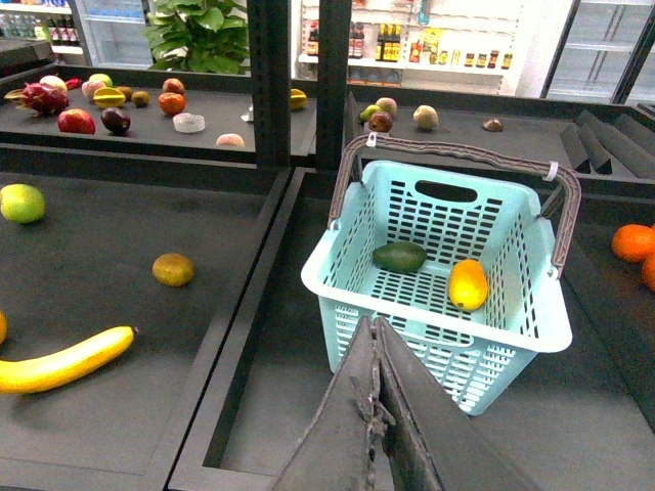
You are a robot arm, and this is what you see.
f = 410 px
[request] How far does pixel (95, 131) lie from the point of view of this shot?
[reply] 1275 millimetres
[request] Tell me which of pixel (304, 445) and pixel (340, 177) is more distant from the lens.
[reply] Pixel (340, 177)
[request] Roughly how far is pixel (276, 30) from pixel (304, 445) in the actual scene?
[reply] 901 millimetres
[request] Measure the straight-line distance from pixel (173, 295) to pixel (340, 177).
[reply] 370 millimetres
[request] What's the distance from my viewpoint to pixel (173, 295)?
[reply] 703 millimetres
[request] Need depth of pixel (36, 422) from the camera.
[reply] 499 millimetres
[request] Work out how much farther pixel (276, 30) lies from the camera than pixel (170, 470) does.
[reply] 417 millimetres
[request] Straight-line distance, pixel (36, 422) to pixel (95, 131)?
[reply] 1042 millimetres
